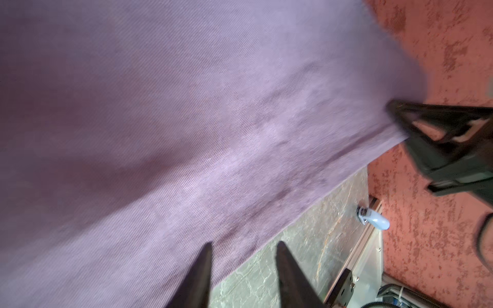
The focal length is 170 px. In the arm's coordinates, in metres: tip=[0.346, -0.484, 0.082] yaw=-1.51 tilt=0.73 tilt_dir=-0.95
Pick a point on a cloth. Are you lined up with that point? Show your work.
Cloth: pixel (186, 120)
Going straight down, the gripper lands at: (200, 215)
Gap right in the picture ~ -0.009 m
Gap up in the picture ~ 0.071 m
Picture right, in the arm's axes = (cos(yaw), sin(yaw)) = (cos(-1.51), sin(-1.51)) = (0.061, -0.998)
Picture up, in the arm's axes = (-sin(yaw), cos(yaw)) = (0.998, 0.061)
Move = gap right * picture right + gap up * picture up = -0.009 * (0.061, -0.998) + 0.071 * (0.998, 0.061) = (0.070, 0.013) m
New position = tip + move = (0.346, -0.484) + (0.070, 0.013) = (0.416, -0.471) m
Length of the move = sqrt(0.070**2 + 0.013**2) = 0.071 m
Lined up (within 0.02 m)? 0.071 >= 0.02, so no
